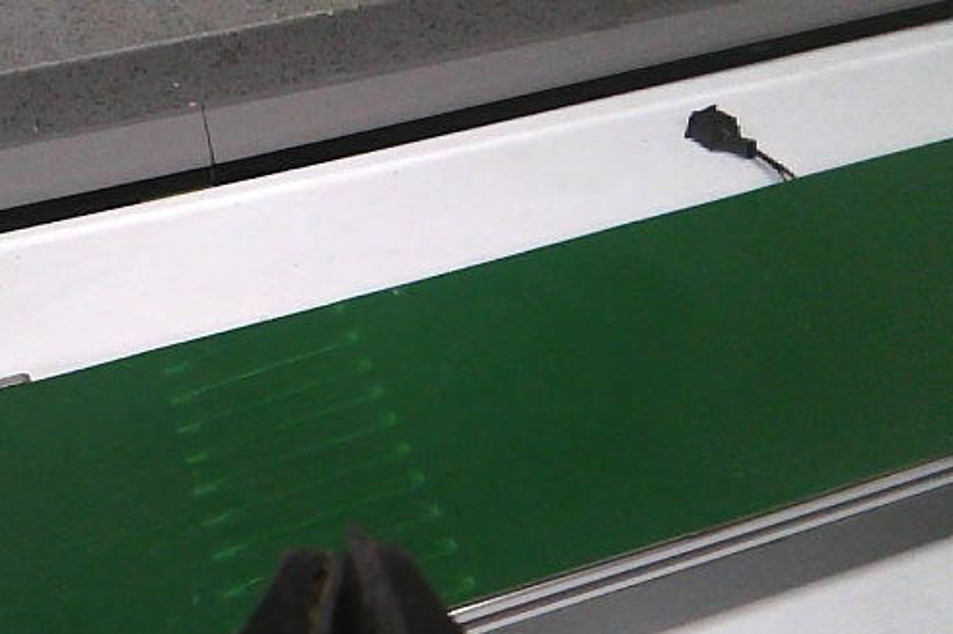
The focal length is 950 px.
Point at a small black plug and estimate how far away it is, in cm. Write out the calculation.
Position in the image: (714, 129)
Endpoints: (690, 115), (755, 154)
Span in the image = sqrt((755 - 690)**2 + (154 - 115)**2) = 76 px
Real span ~ 4.3 cm
Distance from the camera = focal length * real span / span in the image = 950 * 4.3 / 76 = 53.8 cm
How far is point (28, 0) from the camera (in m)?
0.517
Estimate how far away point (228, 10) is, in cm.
50.3
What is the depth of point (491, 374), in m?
0.372
